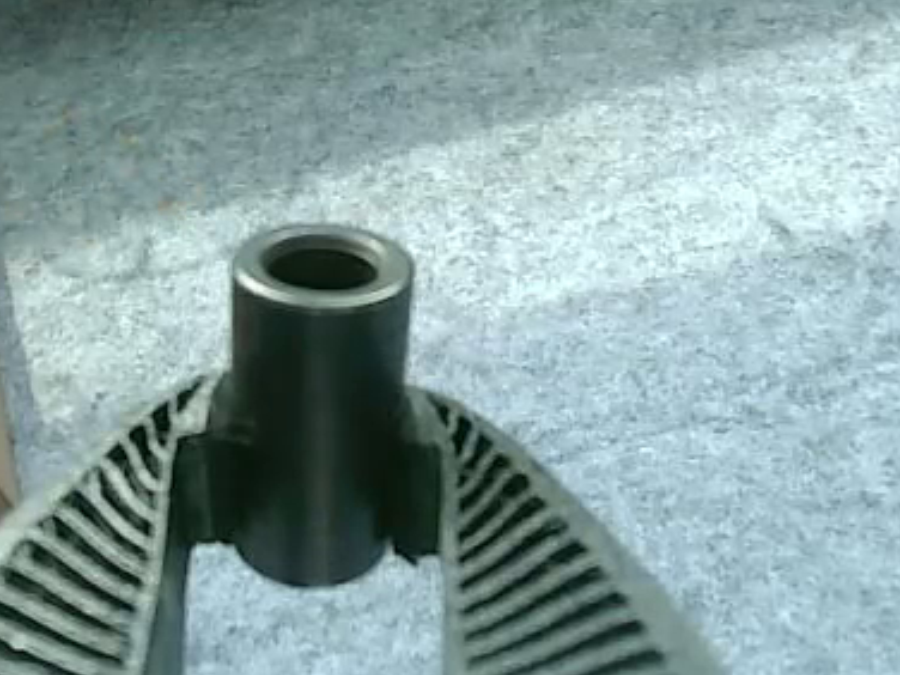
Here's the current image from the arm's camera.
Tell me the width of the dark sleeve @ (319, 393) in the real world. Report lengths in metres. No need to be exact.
0.02 m

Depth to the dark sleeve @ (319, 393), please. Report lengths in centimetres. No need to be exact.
11 cm

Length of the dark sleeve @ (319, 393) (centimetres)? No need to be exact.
4 cm

